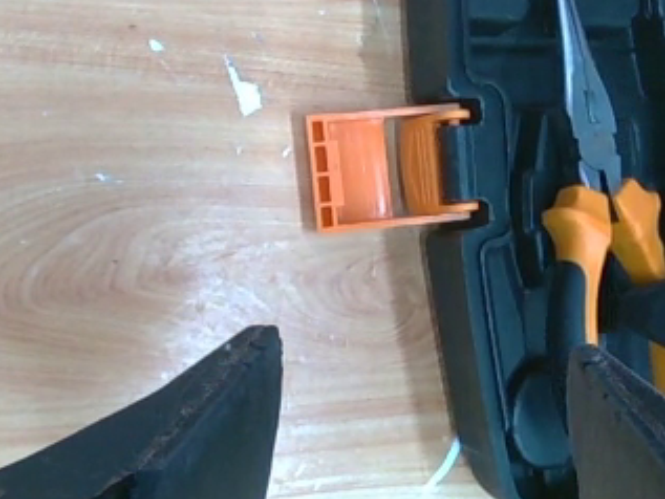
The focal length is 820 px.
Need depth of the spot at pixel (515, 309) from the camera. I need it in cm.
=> 26.1cm
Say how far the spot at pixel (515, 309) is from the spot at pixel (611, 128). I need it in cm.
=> 6.8cm
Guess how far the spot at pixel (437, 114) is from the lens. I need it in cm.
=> 24.4cm
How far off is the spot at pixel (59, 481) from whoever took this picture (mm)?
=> 83mm
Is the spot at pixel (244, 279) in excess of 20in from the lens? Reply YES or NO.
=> NO
